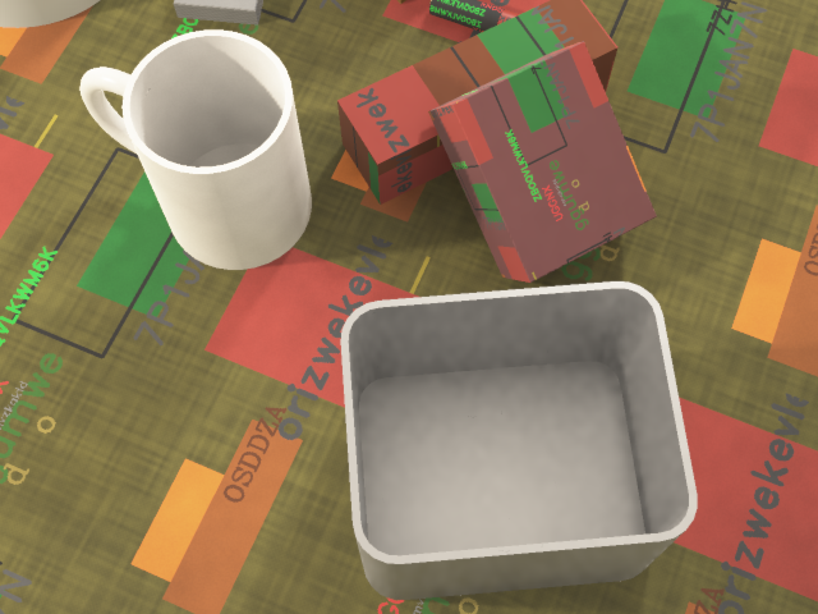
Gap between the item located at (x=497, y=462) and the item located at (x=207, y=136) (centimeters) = 7.5
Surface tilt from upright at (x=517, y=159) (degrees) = 58
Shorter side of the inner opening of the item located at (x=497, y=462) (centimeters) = 9.5
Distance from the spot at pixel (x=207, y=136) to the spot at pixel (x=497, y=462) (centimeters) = 20.9
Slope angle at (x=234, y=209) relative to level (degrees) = 90
